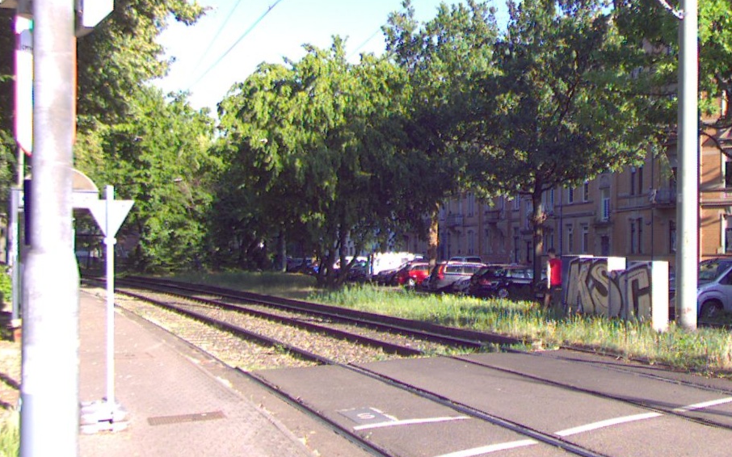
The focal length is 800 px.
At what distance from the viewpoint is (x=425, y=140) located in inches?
1240

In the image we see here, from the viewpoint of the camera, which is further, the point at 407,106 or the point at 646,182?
the point at 646,182

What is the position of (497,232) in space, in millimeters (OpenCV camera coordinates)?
(11898, 326, 71483)

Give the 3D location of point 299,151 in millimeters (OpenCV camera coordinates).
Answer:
(-2416, -2741, 30065)

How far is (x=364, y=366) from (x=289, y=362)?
5.62ft

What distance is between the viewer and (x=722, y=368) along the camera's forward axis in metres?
9.77

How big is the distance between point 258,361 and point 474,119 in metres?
20.0

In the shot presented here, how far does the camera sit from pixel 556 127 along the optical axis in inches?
1066

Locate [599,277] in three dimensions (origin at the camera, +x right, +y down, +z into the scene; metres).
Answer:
(4.48, 0.90, 15.01)

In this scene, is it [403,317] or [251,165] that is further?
[251,165]

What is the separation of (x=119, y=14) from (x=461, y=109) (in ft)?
89.1

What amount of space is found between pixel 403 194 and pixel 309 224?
4.41 metres

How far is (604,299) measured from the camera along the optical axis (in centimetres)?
1490

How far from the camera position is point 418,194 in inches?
1346

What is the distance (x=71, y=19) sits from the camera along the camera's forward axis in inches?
97.1

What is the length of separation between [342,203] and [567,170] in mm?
8715

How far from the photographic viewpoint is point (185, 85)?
187 ft

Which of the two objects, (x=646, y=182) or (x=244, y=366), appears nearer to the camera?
(x=244, y=366)

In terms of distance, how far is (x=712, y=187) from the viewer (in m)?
44.6

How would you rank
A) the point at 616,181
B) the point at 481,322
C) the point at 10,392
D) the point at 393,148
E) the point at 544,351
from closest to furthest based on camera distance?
the point at 10,392 → the point at 544,351 → the point at 481,322 → the point at 393,148 → the point at 616,181

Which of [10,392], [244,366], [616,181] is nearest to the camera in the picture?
[10,392]

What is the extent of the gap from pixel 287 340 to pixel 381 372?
18.7 ft

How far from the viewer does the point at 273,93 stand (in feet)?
100
